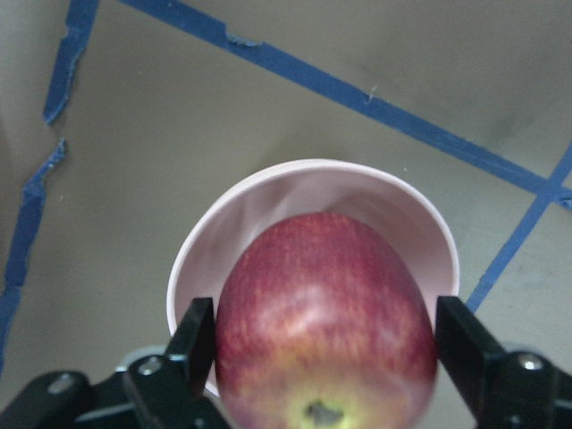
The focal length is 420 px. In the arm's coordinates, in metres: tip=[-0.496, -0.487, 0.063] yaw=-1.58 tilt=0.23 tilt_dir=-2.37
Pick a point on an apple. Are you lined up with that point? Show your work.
Apple: pixel (326, 313)
Going straight down, the gripper lands at: (323, 314)
Offset right in the image ≈ -0.005 m
Offset up in the image ≈ 0.021 m
Image right, in the arm's axes = (cos(yaw), sin(yaw)) = (cos(-1.58), sin(-1.58)) = (-0.009, -1.000)
Image up, in the arm's axes = (-sin(yaw), cos(yaw)) = (1.000, -0.009)
Move = offset right × image right + offset up × image up = -0.005 × (-0.009, -1.000) + 0.021 × (1.000, -0.009) = (0.021, 0.005) m
New position = tip + move = (-0.496, -0.487) + (0.021, 0.005) = (-0.475, -0.482) m
Distance to move = √(0.021² + 0.005²) = 0.022 m
Lined up (within 0.02 m)? 0.022 ≥ 0.02, so no
